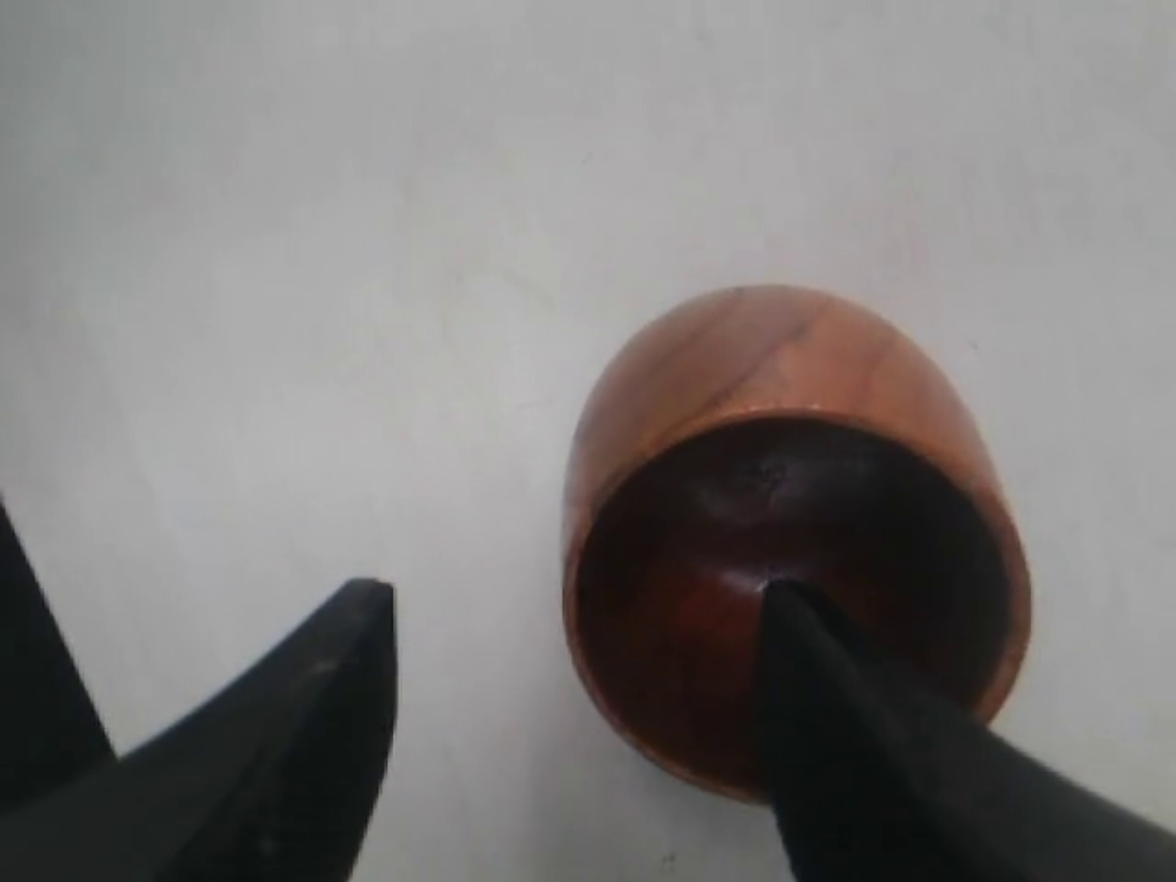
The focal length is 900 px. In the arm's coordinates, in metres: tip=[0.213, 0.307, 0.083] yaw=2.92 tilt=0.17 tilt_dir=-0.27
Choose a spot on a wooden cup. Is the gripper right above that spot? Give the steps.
Wooden cup: at (770, 462)
Spot straight below the gripper: (623, 491)
Gap right in the picture ≈ 0.026 m
Gap up in the picture ≈ 0.003 m
Picture right, in the arm's axes = (cos(yaw), sin(yaw)) = (cos(2.92), sin(2.92)) = (-0.976, 0.220)
Picture up, in the arm's axes = (-sin(yaw), cos(yaw)) = (-0.220, -0.976)
Move = gap right * picture right + gap up * picture up = 0.026 * (-0.976, 0.220) + 0.003 * (-0.220, -0.976) = (-0.026, 0.003) m
Target = tip + move = (0.213, 0.307) + (-0.026, 0.003) = (0.187, 0.310) m
Distance to move = sqrt((-0.026)^2 + 0.003^2) = 0.026 m
Lined up (within 0.02 m)? 0.026 >= 0.02, so no
